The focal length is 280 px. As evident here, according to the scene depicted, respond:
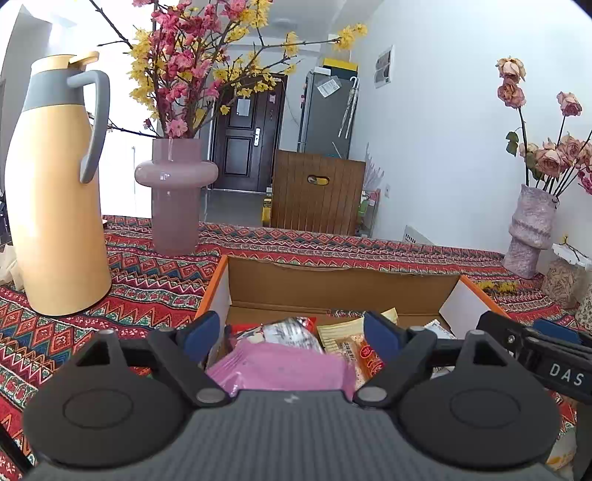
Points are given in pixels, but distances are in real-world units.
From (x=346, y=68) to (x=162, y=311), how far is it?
3.24 m

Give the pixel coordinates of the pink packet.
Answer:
(281, 370)

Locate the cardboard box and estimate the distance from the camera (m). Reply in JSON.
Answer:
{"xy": [340, 281], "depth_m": 0.330}

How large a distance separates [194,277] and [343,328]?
0.22 metres

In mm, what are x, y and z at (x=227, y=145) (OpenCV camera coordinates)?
(-1112, -1741, 4443)

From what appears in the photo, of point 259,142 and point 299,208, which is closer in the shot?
point 299,208

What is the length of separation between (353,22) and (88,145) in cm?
345.5

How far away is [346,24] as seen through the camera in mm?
2519

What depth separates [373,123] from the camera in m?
2.20

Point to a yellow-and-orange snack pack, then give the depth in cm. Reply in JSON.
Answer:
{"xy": [355, 344], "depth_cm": 28.3}

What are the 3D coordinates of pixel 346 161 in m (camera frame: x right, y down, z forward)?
(0.231, -0.368, 1.141)

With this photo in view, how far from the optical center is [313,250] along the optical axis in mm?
556

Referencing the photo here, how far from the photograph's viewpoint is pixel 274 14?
8.488ft

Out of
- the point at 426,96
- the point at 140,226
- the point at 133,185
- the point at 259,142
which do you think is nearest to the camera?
the point at 140,226

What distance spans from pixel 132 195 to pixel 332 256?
101.55 inches

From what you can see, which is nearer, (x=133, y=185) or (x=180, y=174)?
(x=180, y=174)

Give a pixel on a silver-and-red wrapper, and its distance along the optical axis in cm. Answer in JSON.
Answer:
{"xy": [289, 331], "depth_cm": 24.1}

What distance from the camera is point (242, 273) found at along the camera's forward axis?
0.32 m

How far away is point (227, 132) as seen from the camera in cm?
436.3

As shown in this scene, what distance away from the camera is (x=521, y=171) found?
27.12 inches

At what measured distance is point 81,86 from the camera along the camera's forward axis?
0.679 feet
